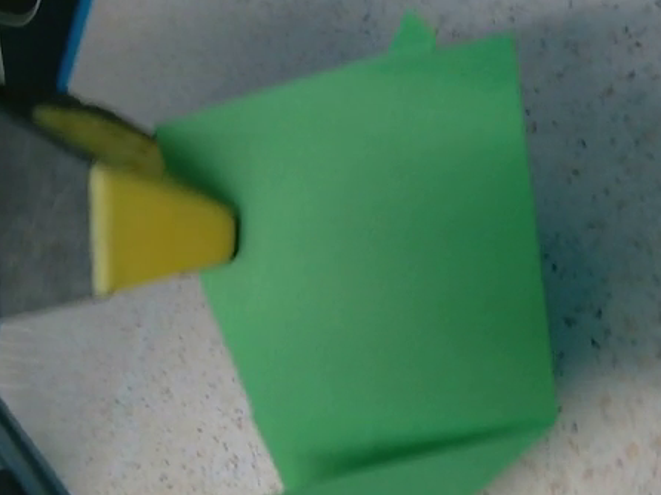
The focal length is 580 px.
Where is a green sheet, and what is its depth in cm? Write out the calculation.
Pixel: (380, 307)
Endpoints: (229, 347), (540, 273)
Size in pixels = sqrt((540 - 229)^2 + (347 - 273)^2) = 320 px
Actual size: about 9.4 cm
Depth = focal length * actual size / size in pixels = 580 * 9.4 / 320 = 17.0 cm
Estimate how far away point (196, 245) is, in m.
0.159
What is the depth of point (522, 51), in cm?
23.2
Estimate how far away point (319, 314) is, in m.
0.166
